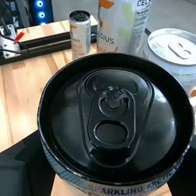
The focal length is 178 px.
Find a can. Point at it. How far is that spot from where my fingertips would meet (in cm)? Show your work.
Where the fingertips would meet: at (110, 126), depth ≈ 10.9 cm
Can: at (114, 117), depth ≈ 7.5 cm
Ahead = object depth - fingertip depth = 7.5 - 10.9 = -3.4 cm
Right of the fingertips ≈ -0.2 cm
Down from the fingertips ≈ -0.9 cm
Total distance = √(ahead² + right² + down²) = √((-3.4)² + (-0.2)² + (-0.9)²) = 3.5 cm
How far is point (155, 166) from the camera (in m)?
0.069
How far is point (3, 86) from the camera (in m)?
0.504
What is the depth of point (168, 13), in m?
2.458
